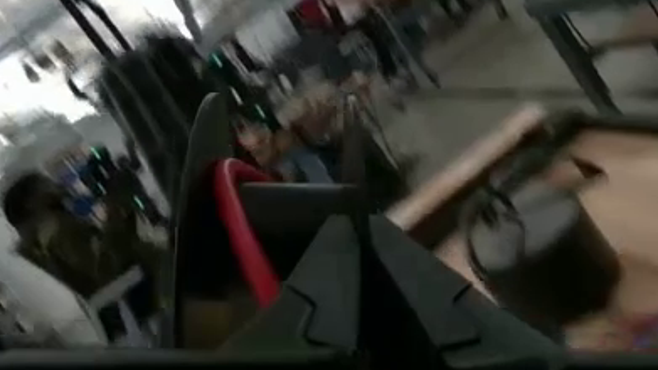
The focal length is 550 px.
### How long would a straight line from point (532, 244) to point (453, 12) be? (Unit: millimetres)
Around 5397 mm.

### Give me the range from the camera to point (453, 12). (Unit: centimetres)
I'd estimate 540.8 cm.

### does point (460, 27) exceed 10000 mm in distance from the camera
no

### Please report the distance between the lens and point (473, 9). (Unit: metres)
Its depth is about 5.423 m.

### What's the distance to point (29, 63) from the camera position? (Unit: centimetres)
That's 484.5 cm.

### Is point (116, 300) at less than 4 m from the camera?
yes

